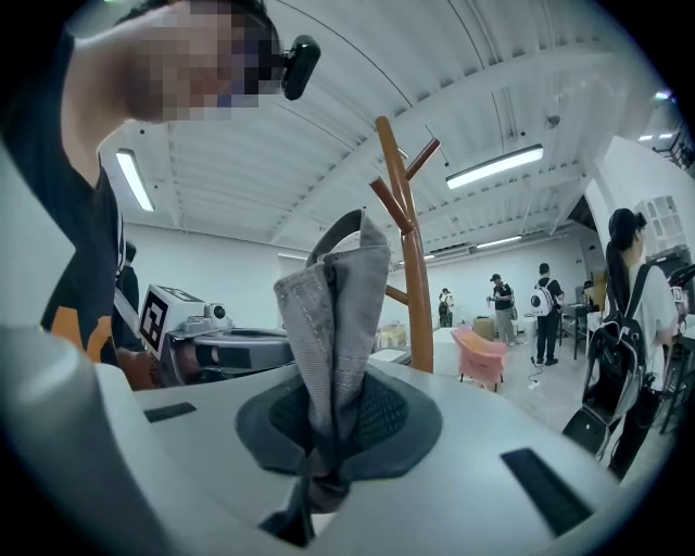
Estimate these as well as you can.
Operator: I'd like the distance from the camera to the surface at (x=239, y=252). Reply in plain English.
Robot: It's about 9.8 feet away.
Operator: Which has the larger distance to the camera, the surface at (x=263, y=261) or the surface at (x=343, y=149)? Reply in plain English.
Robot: Farther: the surface at (x=263, y=261)
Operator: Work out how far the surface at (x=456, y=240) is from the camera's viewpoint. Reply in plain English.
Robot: 12.8 feet from the camera.
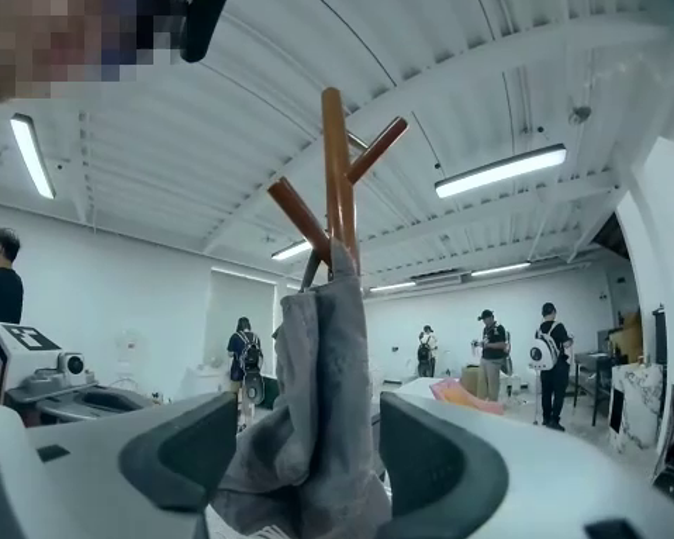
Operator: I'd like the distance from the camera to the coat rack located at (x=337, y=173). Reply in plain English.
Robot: It's about 0.8 feet away.
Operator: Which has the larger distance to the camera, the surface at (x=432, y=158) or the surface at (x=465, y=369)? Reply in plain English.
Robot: Farther: the surface at (x=465, y=369)
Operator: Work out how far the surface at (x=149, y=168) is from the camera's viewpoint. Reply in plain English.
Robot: 5.2 feet from the camera.
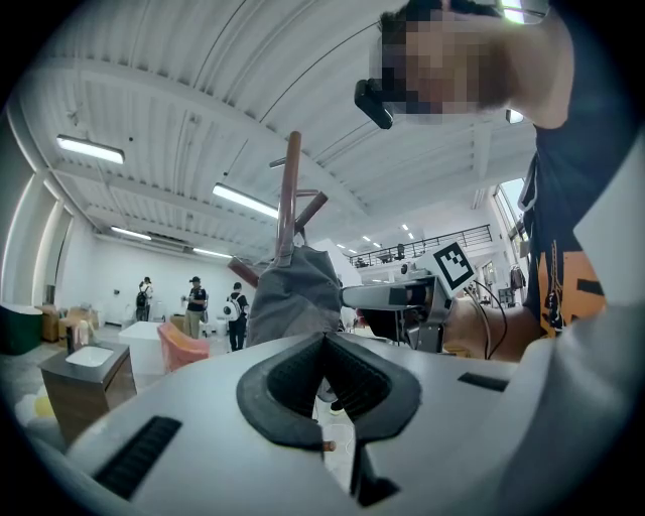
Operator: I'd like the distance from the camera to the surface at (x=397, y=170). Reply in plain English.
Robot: It's about 6.1 feet away.
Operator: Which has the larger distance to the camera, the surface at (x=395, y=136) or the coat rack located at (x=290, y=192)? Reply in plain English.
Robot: Farther: the surface at (x=395, y=136)
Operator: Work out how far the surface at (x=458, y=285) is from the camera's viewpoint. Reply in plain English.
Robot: 0.5 feet from the camera.
